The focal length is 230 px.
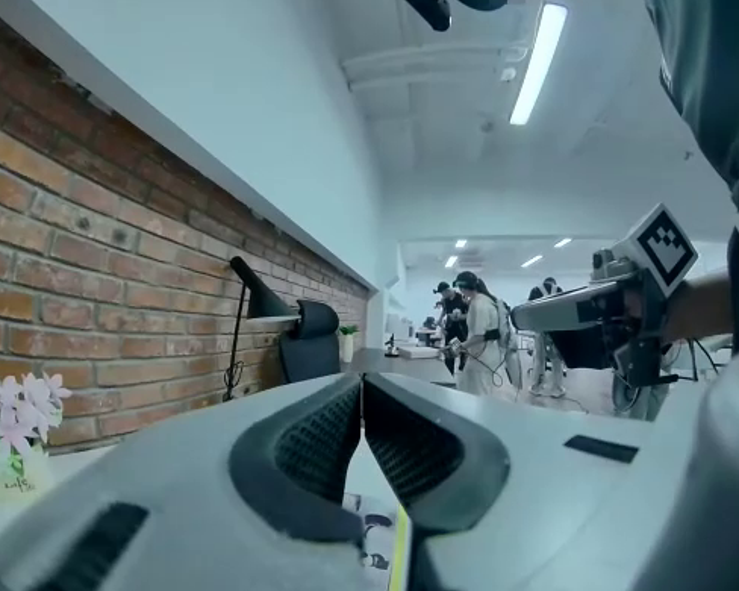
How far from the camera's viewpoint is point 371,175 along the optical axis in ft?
7.550

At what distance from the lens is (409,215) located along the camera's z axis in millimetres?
2887

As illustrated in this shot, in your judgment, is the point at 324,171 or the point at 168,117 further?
the point at 324,171

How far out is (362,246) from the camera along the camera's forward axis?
1926 millimetres

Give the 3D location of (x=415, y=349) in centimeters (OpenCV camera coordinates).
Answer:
(43.5, 51.2, 214.7)

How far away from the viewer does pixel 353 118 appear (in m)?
1.530

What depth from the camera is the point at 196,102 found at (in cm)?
31.8

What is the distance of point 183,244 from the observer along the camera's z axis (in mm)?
498

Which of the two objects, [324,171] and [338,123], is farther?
[338,123]

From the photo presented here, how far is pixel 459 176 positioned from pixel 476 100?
1.212 m

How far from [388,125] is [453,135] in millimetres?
843

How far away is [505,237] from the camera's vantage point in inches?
106.31

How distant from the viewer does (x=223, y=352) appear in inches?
26.01

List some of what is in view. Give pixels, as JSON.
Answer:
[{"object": "book", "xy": [382, 543]}]

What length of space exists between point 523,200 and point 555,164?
0.937 meters

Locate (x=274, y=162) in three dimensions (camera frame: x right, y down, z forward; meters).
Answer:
(-0.322, -0.445, 0.654)

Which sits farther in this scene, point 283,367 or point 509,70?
point 509,70

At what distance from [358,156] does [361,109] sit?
597mm
